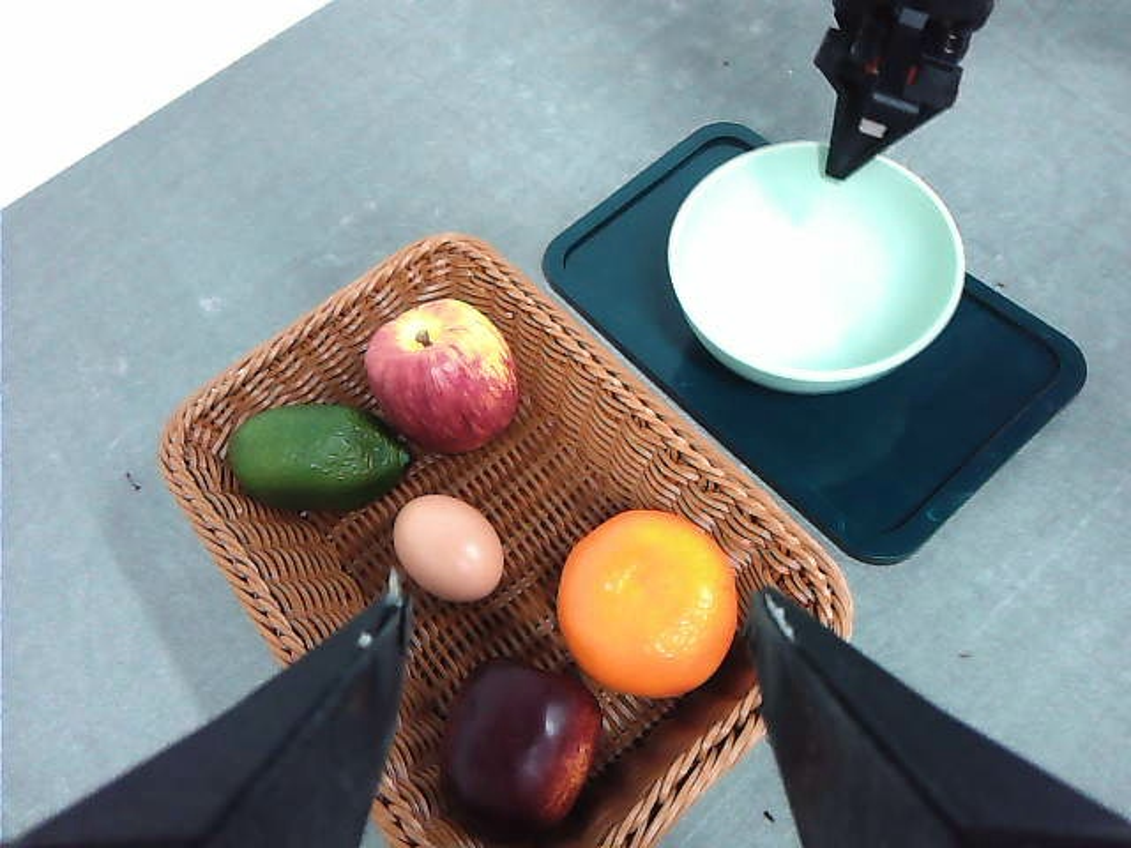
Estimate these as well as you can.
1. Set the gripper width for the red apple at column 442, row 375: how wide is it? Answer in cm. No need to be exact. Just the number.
7
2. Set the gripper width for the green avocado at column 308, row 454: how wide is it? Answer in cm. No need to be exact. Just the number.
5
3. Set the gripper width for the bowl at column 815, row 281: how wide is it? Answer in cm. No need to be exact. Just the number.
14
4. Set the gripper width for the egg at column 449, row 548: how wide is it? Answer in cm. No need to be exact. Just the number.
5
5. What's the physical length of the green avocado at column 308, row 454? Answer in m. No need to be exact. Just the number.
0.08
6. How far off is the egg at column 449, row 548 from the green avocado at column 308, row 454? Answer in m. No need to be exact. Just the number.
0.08
